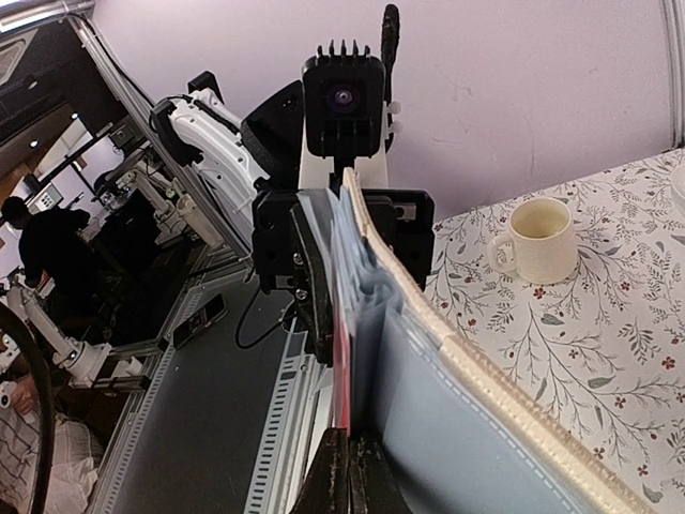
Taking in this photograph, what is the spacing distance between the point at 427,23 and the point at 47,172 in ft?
13.059

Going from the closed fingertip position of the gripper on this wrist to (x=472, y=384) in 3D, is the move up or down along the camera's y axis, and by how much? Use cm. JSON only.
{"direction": "up", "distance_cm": 3.1}

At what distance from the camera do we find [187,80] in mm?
604

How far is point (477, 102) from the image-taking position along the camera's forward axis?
581 mm

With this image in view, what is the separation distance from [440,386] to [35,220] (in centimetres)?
324.9

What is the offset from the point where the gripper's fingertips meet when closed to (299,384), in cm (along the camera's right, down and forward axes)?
(-7.0, 14.8, 44.7)

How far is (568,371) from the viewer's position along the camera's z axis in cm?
35.7

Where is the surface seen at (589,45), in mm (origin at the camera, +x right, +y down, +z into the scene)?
(431, -368, 466)

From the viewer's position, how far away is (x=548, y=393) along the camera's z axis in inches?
13.88

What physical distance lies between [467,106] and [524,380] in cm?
46.4

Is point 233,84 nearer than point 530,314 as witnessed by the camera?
No

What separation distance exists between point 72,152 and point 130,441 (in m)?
3.942

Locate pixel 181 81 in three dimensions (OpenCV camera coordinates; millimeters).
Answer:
(-315, -336, 606)

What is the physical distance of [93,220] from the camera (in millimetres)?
3096

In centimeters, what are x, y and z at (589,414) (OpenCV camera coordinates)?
(26.6, 17.3, 30.8)

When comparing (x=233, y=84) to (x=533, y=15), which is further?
(x=233, y=84)

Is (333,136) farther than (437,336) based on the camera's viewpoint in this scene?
Yes

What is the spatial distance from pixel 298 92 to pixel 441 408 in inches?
9.12

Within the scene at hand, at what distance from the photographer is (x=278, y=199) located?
0.190 meters

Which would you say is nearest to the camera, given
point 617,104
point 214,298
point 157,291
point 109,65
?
point 617,104

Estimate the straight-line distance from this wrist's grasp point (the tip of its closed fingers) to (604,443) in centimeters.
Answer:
35.6

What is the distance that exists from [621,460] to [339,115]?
404 mm

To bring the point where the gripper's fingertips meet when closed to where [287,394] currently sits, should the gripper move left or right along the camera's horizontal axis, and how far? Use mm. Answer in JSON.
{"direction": "left", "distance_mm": 89}

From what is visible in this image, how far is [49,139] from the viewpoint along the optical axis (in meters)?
3.180

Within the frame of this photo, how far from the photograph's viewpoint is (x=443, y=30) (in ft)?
1.663

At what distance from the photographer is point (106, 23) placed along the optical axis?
520mm

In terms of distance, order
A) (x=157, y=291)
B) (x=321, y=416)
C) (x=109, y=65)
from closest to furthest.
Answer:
(x=321, y=416) < (x=109, y=65) < (x=157, y=291)
